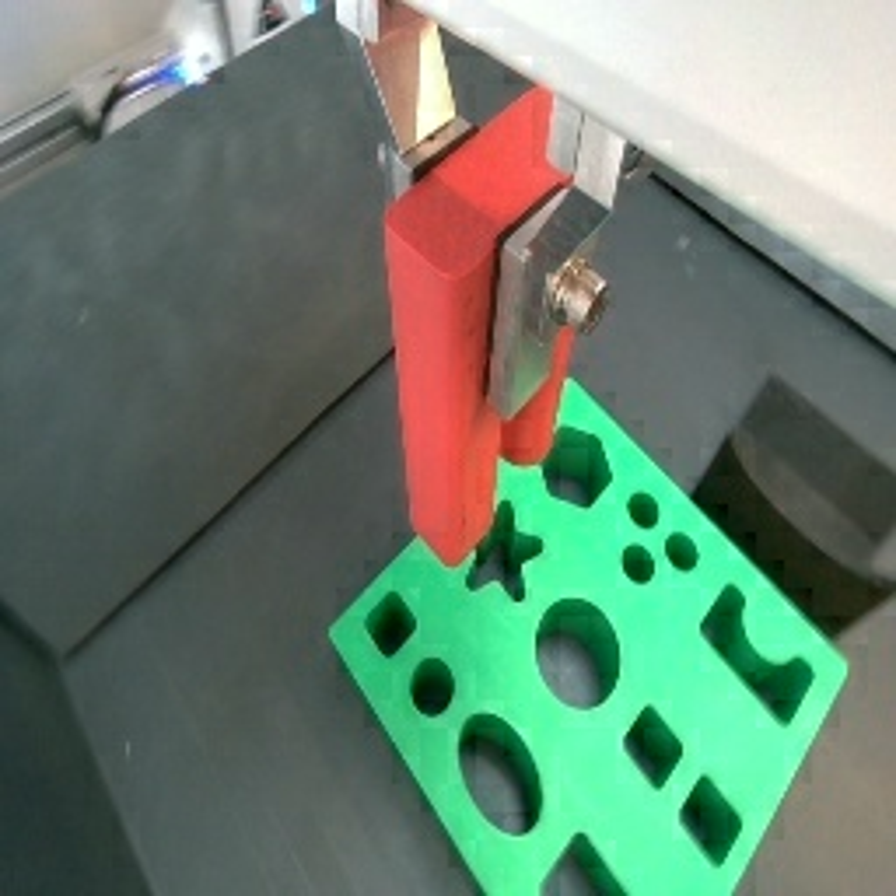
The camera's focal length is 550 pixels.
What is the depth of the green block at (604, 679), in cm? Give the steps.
Real size ≈ 23.0 cm
Edges: (450, 829), (736, 552)
Apparent size = √((736 - 450)² + (829 - 552)²) = 398 px
Distance = focal length × real size / apparent size = 550 × 23.0 / 398 = 31.8 cm
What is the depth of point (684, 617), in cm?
34.9
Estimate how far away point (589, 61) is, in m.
0.08
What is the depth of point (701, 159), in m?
0.07
